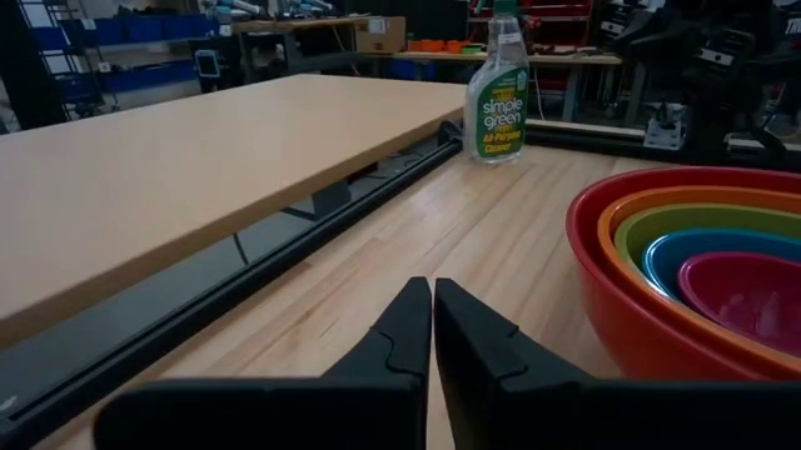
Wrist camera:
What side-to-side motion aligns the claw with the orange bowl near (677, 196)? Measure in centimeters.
Something like 20.6 cm to the right.
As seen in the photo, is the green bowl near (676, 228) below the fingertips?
No.
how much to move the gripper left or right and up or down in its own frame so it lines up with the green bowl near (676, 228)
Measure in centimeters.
Move the gripper 20.2 cm to the right and 5.1 cm down.
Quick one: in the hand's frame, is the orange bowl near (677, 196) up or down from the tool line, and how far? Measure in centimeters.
The gripper should go 2.9 cm down.
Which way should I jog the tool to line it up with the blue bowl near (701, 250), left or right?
My answer: right.
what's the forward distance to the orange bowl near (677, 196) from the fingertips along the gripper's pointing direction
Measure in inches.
Looks like 8.4 in.
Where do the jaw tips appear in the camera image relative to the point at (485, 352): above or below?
The jaw tips appear above the point at (485, 352) in the camera image.
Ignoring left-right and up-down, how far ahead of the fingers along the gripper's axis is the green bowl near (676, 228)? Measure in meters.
0.199 m along the approach axis.
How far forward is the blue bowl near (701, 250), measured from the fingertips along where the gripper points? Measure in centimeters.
17.9 cm in the pointing direction.
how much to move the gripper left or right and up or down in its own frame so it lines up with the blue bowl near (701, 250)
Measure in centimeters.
The sideways and vertical offset from the gripper's axis to the blue bowl near (701, 250) is 21.0 cm to the right and 6.1 cm down.
